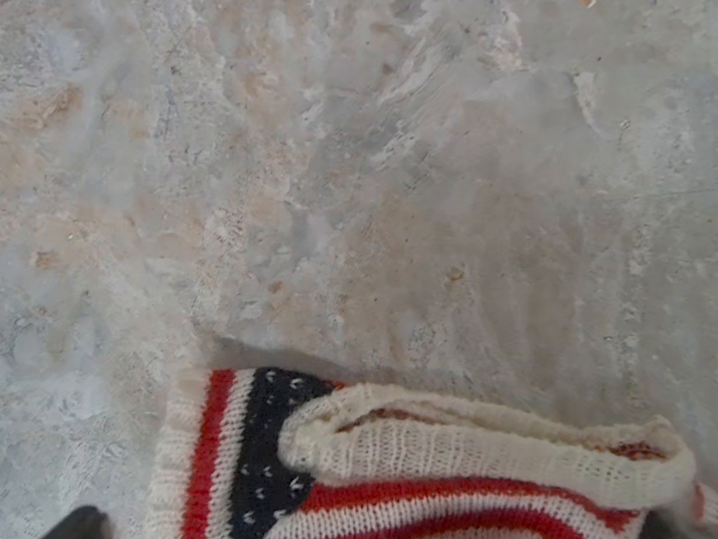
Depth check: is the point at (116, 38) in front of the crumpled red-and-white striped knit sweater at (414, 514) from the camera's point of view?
No
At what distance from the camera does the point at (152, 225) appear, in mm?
221 mm
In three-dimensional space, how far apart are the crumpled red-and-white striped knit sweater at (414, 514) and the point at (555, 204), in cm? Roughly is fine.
12 cm
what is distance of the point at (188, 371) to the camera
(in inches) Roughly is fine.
8 in
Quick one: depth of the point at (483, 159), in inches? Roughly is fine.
9 in
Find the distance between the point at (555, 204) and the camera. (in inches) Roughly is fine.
8 in
